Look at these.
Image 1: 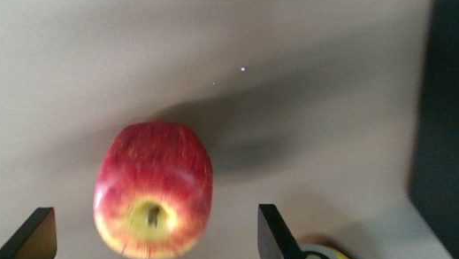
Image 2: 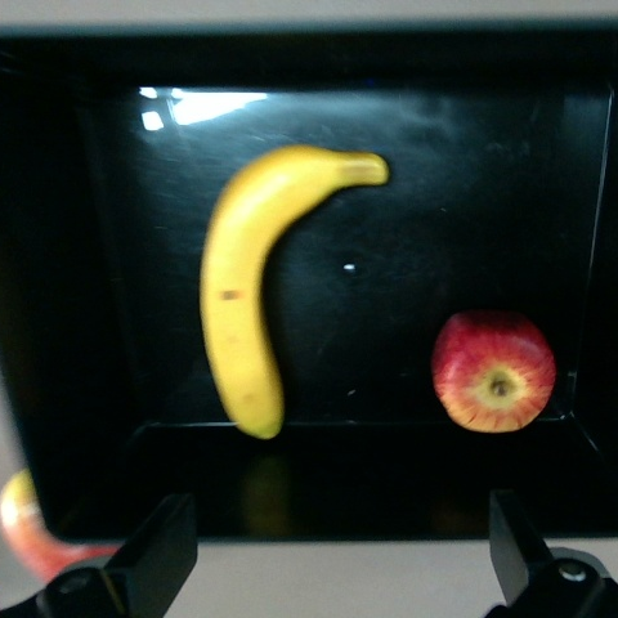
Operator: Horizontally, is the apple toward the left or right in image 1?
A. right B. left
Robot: B.
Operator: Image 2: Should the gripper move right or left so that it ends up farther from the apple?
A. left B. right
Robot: A.
